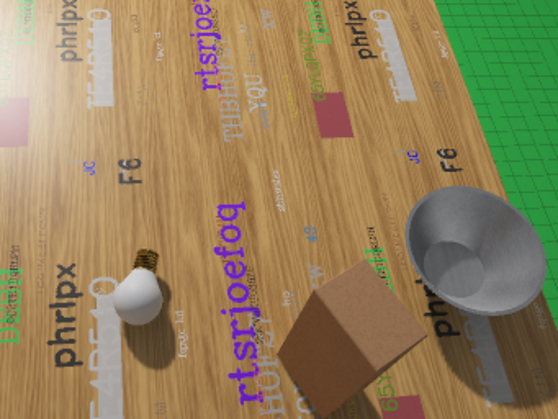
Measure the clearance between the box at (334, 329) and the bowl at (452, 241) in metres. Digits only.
0.067

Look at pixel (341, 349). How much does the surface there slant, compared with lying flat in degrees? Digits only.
90

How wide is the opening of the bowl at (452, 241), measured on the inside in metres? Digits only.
0.100

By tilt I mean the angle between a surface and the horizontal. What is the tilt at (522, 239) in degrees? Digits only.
58

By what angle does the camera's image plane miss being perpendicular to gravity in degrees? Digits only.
32

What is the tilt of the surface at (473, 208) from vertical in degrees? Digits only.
33

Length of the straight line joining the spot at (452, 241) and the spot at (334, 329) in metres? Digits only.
0.201

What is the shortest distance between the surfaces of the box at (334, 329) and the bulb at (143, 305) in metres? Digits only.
0.088

